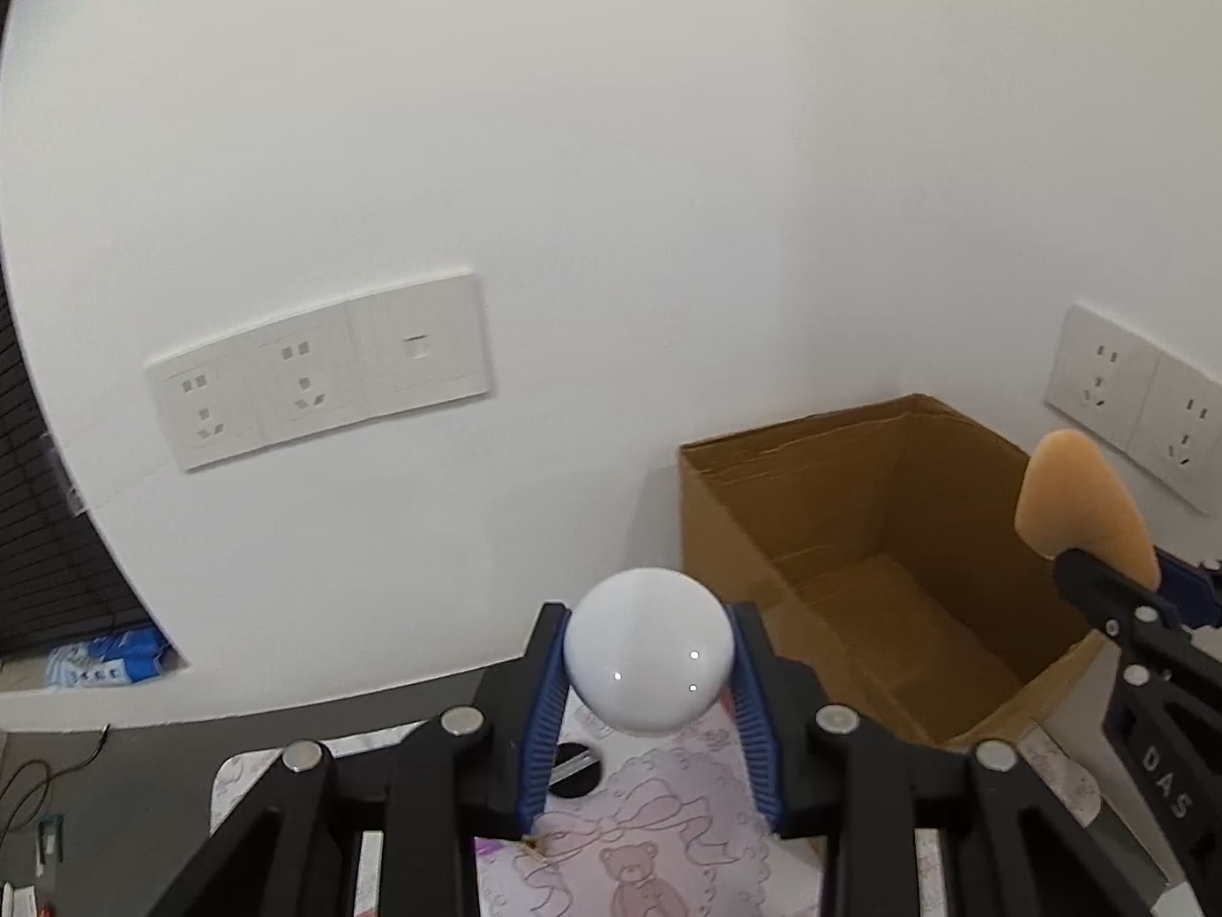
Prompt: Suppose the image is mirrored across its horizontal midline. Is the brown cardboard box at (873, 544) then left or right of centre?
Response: right

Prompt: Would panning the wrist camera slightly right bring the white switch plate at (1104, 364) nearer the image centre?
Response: yes

